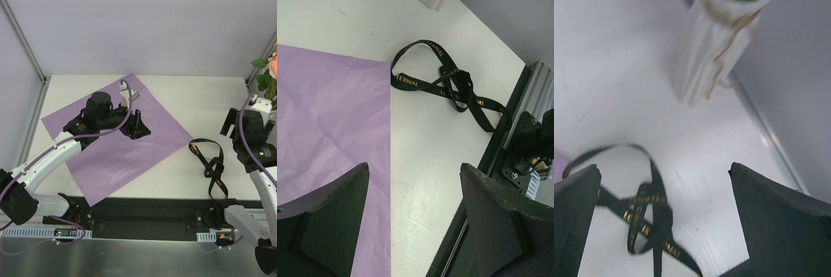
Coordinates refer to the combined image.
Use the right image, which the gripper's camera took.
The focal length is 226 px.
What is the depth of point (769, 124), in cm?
44.6
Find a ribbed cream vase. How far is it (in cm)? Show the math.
Location: (712, 53)
Edge pixels: (685, 31), (739, 57)
Size in the image = √((739 - 685)² + (57 - 31)²) = 60 px
Real size ≈ 7.5 cm
Depth = focal length × real size / size in the image = 226 × 7.5 / 60 = 28.2 cm
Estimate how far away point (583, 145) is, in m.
0.40
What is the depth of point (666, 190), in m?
0.39
